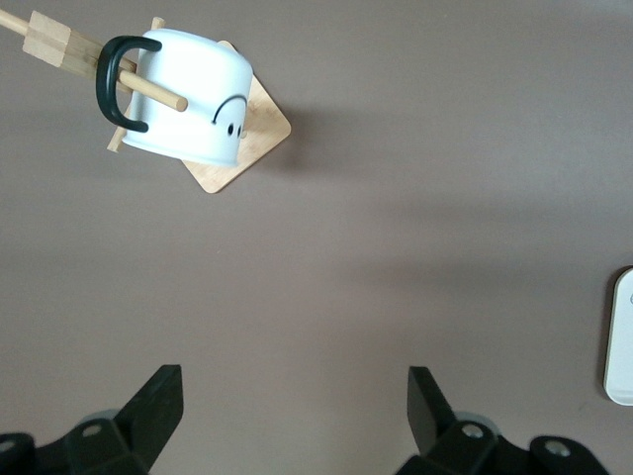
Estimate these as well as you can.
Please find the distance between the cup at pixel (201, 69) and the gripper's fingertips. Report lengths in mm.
approx. 220 mm
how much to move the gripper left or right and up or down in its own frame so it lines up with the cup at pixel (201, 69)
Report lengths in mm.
left: 72 mm; up: 172 mm
